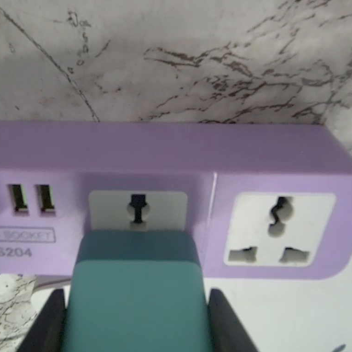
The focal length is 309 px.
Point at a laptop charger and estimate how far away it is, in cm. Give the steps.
Location: (138, 321)
Edges: (65, 324), (209, 324)
Size in the image = 209 - 65 = 144 px
True size ≈ 3.7 cm
Distance from the camera = focal length * true size / size in the image = 309 * 3.7 / 144 = 7.9 cm
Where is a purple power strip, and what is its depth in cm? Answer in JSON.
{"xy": [138, 153], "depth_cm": 10.6}
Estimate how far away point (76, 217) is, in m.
0.107
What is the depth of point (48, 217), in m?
0.107
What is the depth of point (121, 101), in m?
0.122
